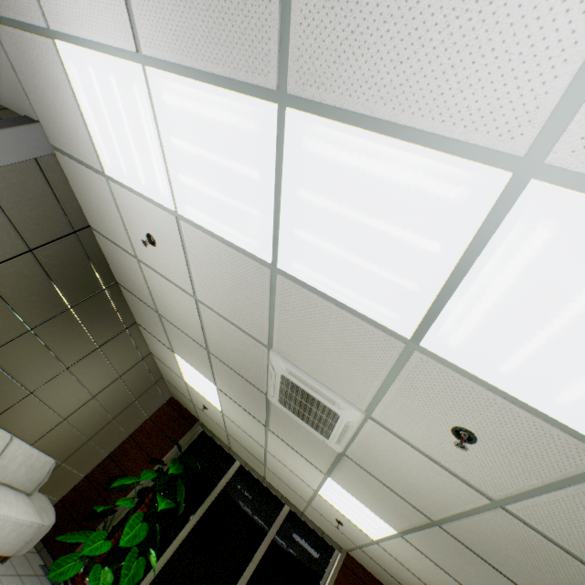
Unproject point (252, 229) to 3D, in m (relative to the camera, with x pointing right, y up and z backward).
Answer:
(-0.26, 0.41, -1.92)

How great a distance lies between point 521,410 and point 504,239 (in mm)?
952

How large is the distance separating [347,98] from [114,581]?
25.9ft

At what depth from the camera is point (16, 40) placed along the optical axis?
233 centimetres

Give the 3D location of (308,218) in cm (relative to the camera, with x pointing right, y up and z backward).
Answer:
(9, 41, -159)

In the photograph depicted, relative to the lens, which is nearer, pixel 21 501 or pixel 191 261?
pixel 191 261

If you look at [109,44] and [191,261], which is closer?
[109,44]

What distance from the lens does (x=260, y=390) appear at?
11.5 feet

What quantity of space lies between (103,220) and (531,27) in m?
3.87

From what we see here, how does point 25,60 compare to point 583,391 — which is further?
point 25,60

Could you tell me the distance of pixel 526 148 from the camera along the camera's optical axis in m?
0.92

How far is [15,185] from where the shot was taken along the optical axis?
3020mm

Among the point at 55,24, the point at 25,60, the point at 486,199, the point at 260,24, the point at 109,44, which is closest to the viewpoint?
the point at 486,199

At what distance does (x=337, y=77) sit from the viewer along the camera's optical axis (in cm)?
112

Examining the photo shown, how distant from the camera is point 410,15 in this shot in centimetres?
91

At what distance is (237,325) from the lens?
2.91 m

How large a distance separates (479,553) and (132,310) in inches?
211

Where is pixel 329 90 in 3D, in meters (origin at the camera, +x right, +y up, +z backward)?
(0.15, 0.80, -1.17)

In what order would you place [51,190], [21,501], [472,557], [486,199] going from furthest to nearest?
[21,501]
[51,190]
[472,557]
[486,199]

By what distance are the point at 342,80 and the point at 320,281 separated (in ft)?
3.35

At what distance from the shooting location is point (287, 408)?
315 cm

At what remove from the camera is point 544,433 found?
4.83ft

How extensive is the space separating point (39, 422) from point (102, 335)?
1.61 meters
